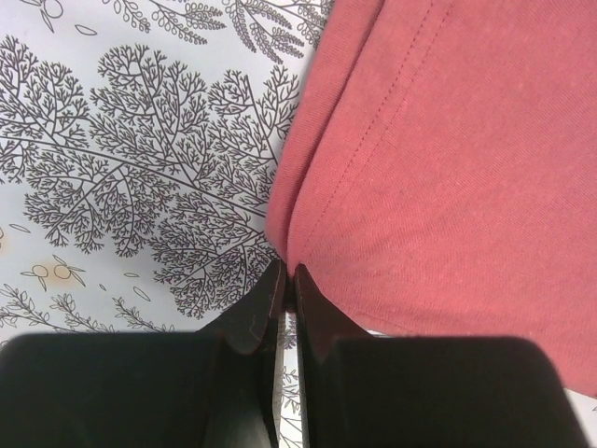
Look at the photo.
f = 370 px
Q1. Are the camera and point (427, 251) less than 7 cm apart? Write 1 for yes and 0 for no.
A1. 0

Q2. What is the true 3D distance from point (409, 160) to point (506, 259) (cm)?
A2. Looks like 6.5 cm.

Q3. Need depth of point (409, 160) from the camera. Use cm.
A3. 13.7 cm, roughly.

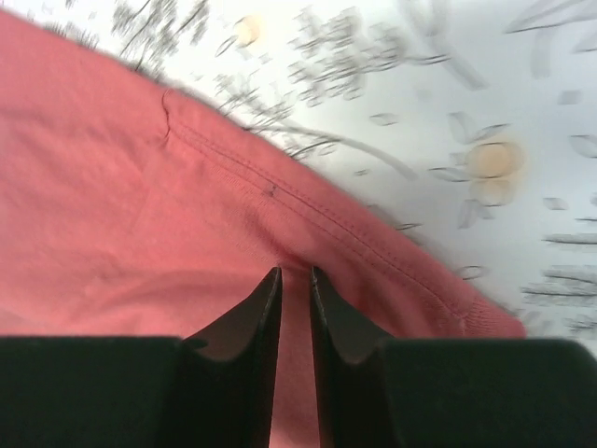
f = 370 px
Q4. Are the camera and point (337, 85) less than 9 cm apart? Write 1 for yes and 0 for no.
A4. 0

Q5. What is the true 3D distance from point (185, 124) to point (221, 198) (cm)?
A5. Looks like 3.4 cm.

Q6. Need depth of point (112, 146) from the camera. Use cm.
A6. 17.1 cm, roughly.

